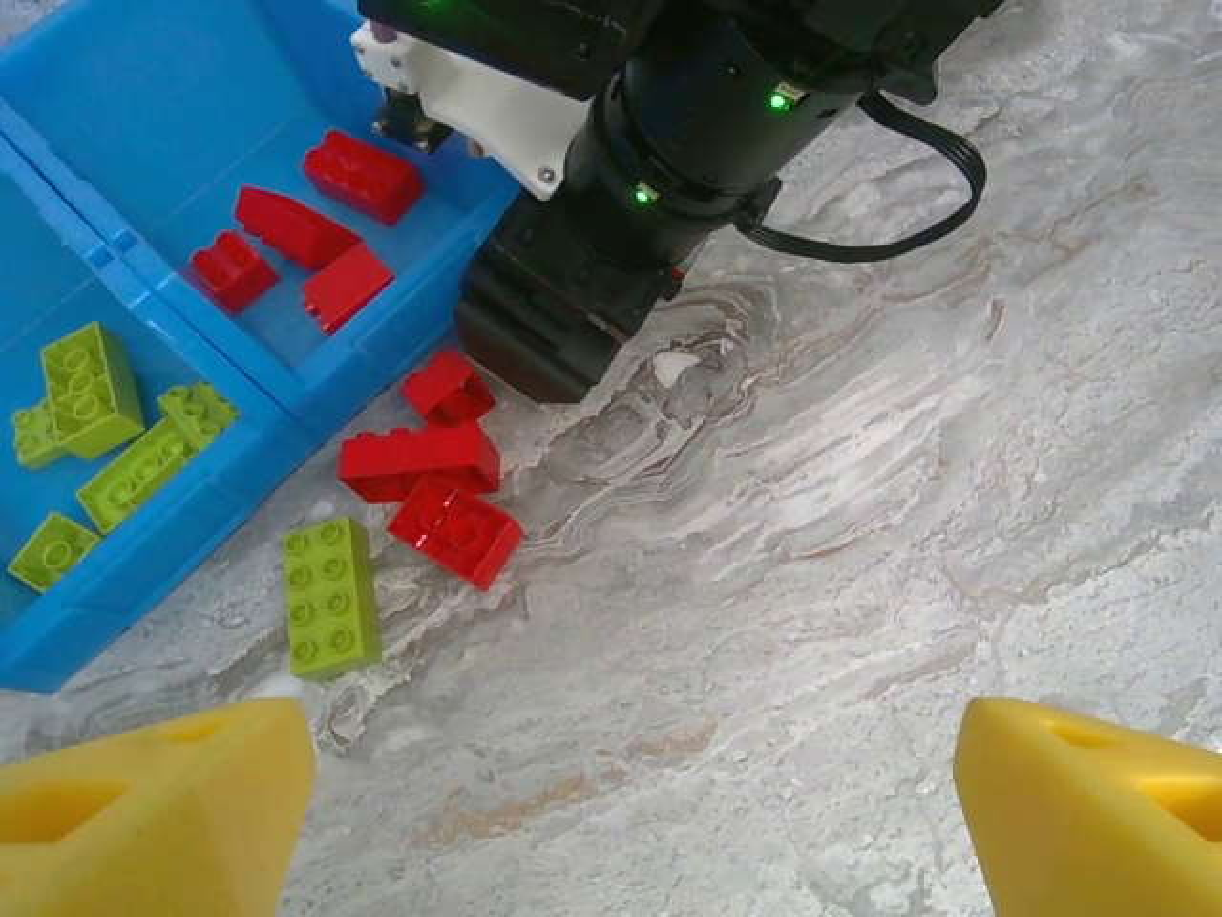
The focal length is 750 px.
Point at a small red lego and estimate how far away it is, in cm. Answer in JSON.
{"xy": [235, 276], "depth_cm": 39.8}
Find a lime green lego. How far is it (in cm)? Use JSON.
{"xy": [329, 577], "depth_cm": 31.5}
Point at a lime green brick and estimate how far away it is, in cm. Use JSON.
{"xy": [62, 543], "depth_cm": 34.0}
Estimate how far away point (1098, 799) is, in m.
0.066
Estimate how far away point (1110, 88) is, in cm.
38.5
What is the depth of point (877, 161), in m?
0.389
